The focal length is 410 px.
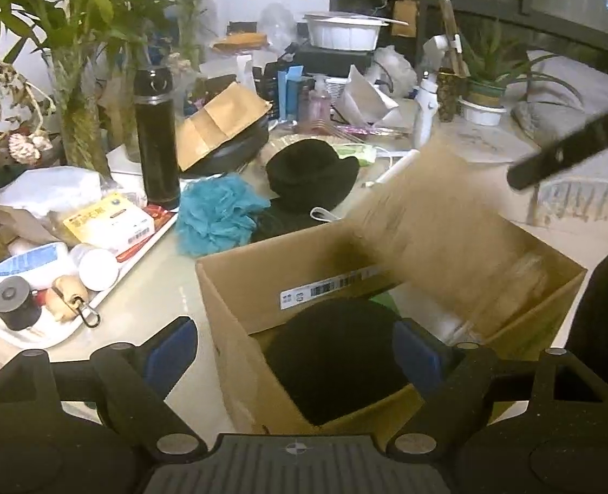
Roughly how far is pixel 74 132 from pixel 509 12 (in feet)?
7.408

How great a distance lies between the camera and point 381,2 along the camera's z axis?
4.618ft

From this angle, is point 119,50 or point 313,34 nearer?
point 119,50

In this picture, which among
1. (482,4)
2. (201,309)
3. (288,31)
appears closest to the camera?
(201,309)

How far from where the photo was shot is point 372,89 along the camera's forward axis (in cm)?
90.8

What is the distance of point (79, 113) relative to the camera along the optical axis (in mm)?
554

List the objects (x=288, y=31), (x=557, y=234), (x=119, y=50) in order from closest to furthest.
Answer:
(x=119, y=50) < (x=288, y=31) < (x=557, y=234)

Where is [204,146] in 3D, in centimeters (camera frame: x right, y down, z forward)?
(-17.3, -17.5, 67.4)

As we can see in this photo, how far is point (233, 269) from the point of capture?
0.294m

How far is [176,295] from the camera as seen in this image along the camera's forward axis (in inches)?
18.98

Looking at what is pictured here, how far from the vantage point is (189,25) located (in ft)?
2.860

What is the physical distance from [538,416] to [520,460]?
0.047 feet

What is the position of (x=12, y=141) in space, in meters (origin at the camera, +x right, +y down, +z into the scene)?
(-0.235, -0.083, 0.253)

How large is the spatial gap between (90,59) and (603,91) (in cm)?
220.0

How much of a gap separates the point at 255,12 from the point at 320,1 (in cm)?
28.7

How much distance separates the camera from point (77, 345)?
0.393 metres

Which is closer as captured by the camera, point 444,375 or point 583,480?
point 583,480

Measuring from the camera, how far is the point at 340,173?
0.620 meters

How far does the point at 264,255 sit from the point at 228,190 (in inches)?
9.94

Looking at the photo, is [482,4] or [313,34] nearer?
[313,34]

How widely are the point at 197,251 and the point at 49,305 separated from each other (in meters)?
0.212

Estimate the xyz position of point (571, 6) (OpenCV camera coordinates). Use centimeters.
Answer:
(160.4, -140.2, 166.6)

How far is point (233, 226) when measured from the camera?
21.06 inches
